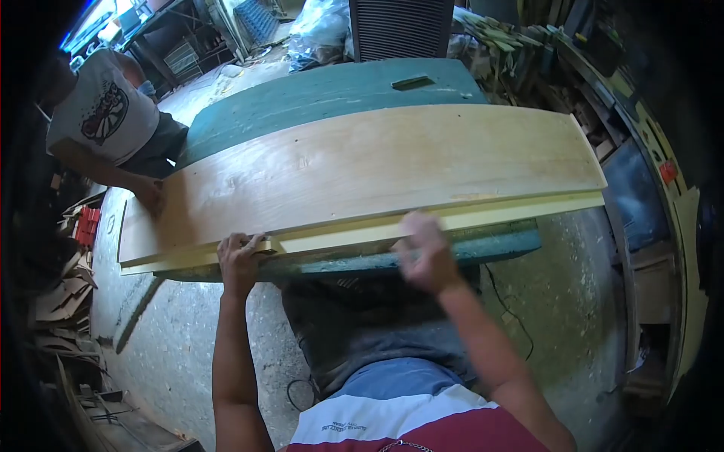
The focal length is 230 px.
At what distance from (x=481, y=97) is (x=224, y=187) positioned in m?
0.876

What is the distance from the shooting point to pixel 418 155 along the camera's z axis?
506 millimetres

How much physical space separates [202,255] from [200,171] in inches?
10.55

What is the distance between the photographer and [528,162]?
1.523ft

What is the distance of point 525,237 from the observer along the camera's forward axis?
47.3 cm

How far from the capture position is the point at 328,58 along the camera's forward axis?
169.8 cm

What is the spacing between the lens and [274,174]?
542 millimetres

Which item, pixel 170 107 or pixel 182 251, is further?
pixel 170 107

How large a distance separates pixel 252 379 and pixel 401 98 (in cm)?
85.3

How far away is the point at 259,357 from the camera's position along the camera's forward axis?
1.084m

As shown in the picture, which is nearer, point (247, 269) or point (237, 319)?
point (237, 319)

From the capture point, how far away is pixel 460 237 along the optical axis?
0.501m

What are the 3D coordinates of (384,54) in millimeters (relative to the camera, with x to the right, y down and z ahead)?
(160, -1286, 1242)

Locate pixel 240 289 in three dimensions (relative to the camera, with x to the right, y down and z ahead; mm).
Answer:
(-246, 106, 419)

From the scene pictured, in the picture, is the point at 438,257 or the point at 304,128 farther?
the point at 304,128

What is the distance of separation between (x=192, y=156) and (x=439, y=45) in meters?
1.359

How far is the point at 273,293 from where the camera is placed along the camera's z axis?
1189 millimetres

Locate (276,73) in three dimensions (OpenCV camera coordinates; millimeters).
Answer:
(-873, -1677, 1807)

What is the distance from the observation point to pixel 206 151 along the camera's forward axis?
0.678 metres

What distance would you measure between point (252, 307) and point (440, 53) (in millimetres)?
1839

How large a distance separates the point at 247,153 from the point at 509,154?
2.317 feet

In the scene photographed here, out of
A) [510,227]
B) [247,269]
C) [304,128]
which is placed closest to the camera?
[247,269]

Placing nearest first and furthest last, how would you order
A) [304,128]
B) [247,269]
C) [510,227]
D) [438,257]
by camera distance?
[438,257] → [247,269] → [510,227] → [304,128]
